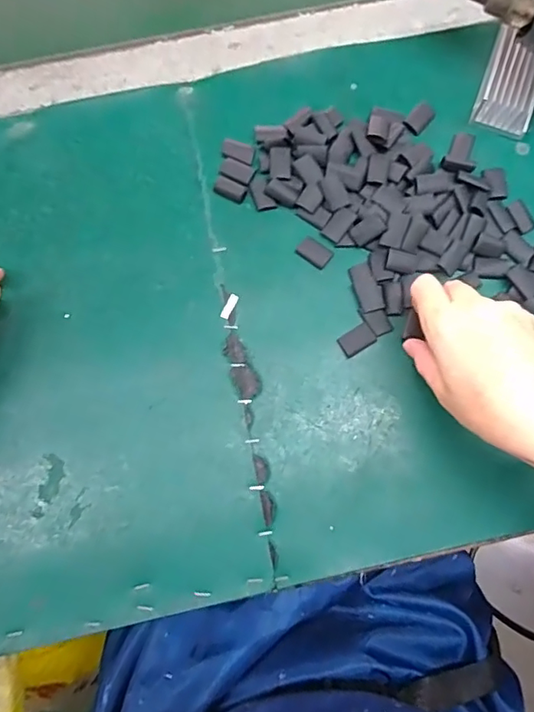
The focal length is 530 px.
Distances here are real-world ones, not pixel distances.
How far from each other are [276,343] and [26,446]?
0.627 feet

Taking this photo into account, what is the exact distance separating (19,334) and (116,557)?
0.569 ft

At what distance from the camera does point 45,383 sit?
0.382 metres

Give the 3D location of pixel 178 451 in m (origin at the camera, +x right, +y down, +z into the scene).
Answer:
(-0.062, 0.067, 0.369)

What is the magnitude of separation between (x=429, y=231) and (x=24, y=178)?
1.031 feet

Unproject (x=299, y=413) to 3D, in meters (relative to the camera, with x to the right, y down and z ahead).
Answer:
(0.023, 0.041, 0.371)

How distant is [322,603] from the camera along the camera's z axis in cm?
41.3

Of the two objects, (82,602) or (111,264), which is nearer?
(82,602)

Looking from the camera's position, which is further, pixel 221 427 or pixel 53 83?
pixel 53 83

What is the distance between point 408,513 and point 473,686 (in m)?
0.168

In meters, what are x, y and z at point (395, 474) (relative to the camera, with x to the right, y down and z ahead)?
(0.089, 0.082, 0.361)

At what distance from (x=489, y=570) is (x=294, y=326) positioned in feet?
3.187

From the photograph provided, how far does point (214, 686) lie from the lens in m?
0.395

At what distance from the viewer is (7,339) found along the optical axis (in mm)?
388

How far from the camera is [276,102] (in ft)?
1.386

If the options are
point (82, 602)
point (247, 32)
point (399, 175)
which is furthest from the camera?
point (247, 32)

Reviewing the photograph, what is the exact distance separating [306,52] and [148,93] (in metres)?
0.133

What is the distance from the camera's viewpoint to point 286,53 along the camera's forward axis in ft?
1.420

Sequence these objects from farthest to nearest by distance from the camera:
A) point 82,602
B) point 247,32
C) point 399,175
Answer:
1. point 247,32
2. point 399,175
3. point 82,602

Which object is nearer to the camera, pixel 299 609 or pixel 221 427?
pixel 221 427

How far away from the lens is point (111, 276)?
40.1 cm

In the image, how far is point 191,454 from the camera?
14.51 inches

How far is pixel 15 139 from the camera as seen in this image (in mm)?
424
